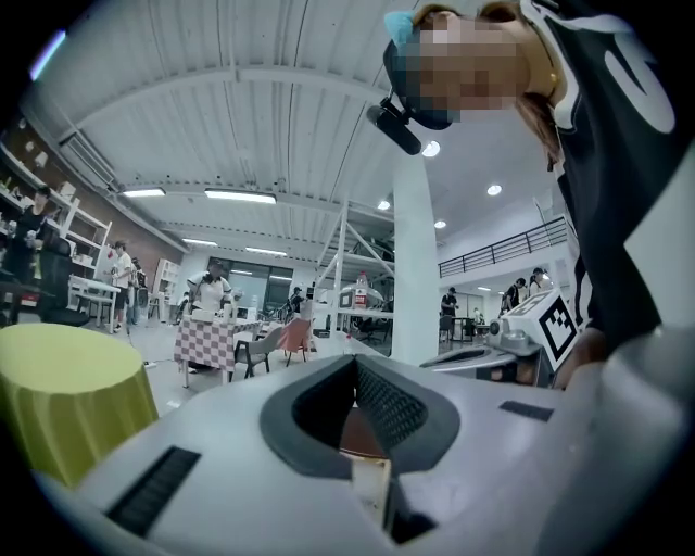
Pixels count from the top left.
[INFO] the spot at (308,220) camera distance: 346.8 centimeters.
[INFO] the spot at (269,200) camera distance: 222.5 centimeters.
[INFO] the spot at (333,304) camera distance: 111.8 centimeters.
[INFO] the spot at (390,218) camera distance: 146.6 centimeters.
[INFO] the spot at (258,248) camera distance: 436.5 centimeters.
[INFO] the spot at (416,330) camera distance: 103.4 centimeters.
